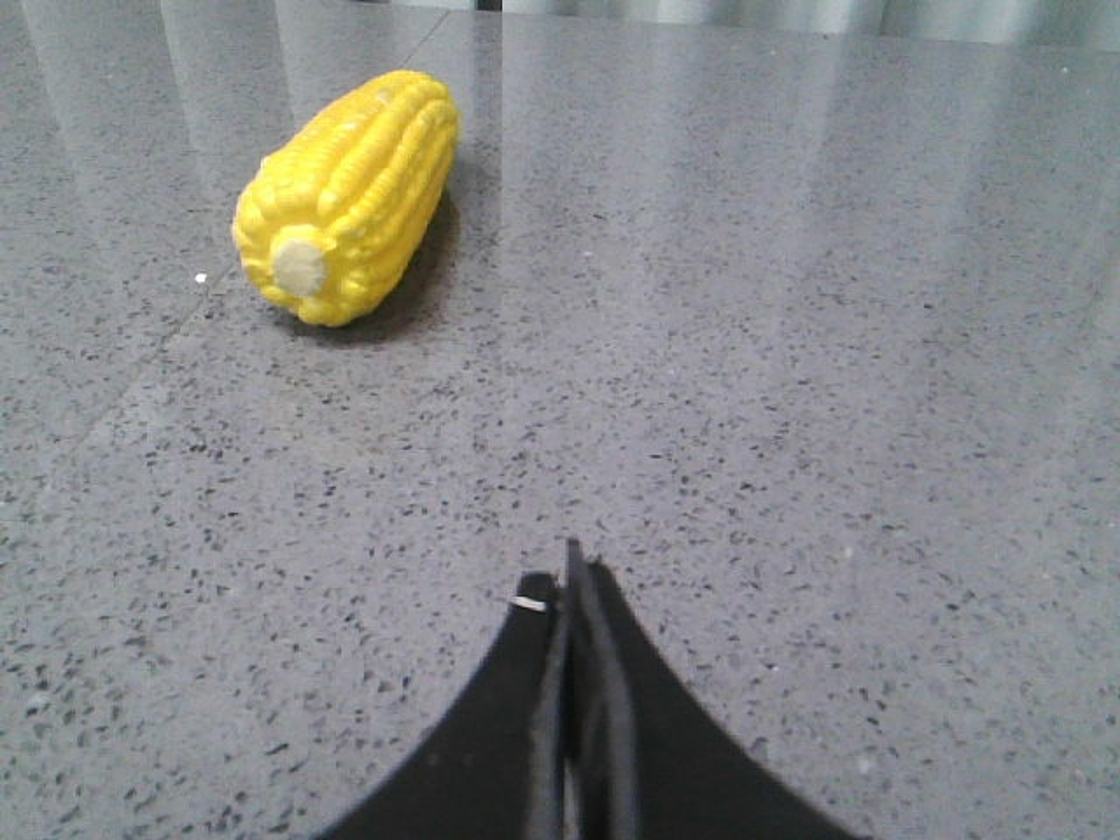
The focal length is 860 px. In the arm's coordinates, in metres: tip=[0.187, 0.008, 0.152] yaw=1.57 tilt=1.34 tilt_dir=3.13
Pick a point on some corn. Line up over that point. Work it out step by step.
Corn: at (336, 209)
Going straight down, the gripper lands at: (574, 827)
Error right in the image ≈ -0.061 m
Error up in the image ≈ 0.145 m
Image right, in the arm's axes = (cos(yaw), sin(yaw)) = (cos(1.57), sin(1.57)) = (0.001, 1.000)
Image up, in the arm's axes = (-sin(yaw), cos(yaw)) = (-1.000, 0.001)
Move = error right × image right + error up × image up = -0.061 × (0.001, 1.000) + 0.145 × (-1.000, 0.001) = (-0.145, -0.061) m
Target = tip + move = (0.187, 0.008) + (-0.145, -0.061) = (0.042, -0.053) m
Distance to move = √((-0.145)² + (-0.061)²) = 0.157 m
Already lined up (within 0.02 m)? 0.157 ≥ 0.02, so no
